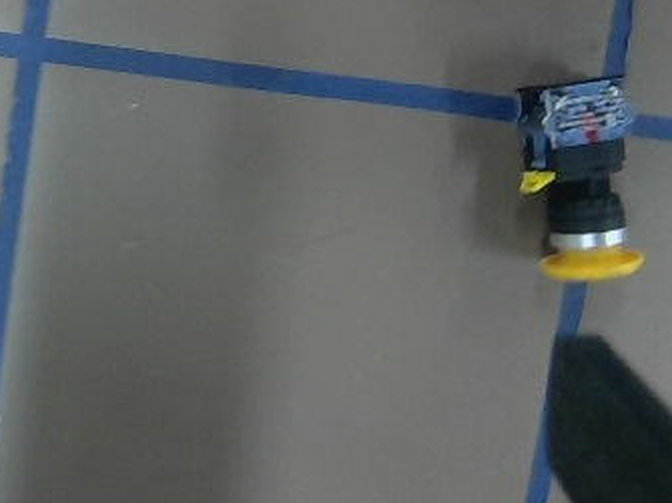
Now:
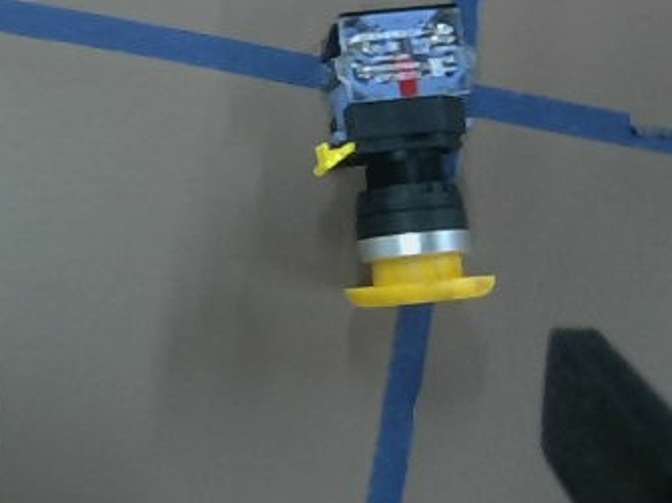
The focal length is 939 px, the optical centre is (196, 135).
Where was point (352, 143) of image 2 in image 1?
[551, 172]
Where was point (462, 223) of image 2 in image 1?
[623, 223]
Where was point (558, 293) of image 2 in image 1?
out of view
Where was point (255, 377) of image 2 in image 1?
[474, 318]
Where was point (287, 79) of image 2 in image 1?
[493, 116]
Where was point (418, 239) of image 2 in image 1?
[595, 237]
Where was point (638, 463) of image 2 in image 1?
on the gripper
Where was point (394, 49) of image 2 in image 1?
[583, 109]
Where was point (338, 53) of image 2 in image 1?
[543, 111]
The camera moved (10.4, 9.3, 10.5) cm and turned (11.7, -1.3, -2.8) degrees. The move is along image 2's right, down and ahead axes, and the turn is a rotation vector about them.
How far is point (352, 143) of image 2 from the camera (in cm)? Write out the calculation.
In image 1: (551, 172)
Lens distortion: small
Corrected for the turn = (551, 172) rotated by (-11.7, 1.3, 2.8) degrees = (580, 388)
Parallax in y = 388 − 143 = 245 px
Pixels from centre = 388 − 135 = 253 px
Depth = (focal length × move down − pixels from centre × move ahead) / parallax = (939 × 9.3 − 253 × 10.5) / 245 = (8732.7 − 2656.5) / 245 = 6076.2 / 245 = 24.8 cm
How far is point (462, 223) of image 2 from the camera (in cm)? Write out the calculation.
In image 1: (623, 223)
Lens distortion: small
Corrected for the turn = (623, 223) rotated by (-11.7, 1.3, 2.8) degrees = (659, 448)
Parallax in y = 448 − 223 = 225 px
Pixels from centre = 448 − 135 = 313 px
Depth = (focal length × move down − pixels from centre × move ahead) / parallax = (939 × 9.3 − 313 × 10.5) / 225 = (8732.7 − 3286.5) / 225 = 5446.2 / 225 = 24.2 cm
